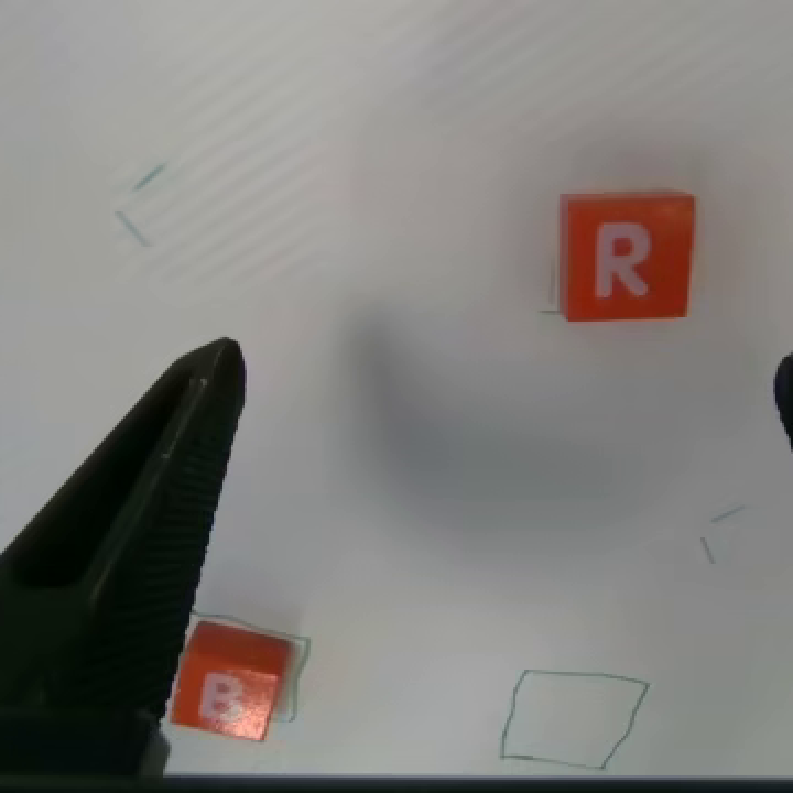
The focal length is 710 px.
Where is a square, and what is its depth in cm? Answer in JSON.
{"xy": [573, 714], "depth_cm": 23.8}
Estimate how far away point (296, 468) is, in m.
0.204
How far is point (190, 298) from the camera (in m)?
0.186
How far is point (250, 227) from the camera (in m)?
0.180
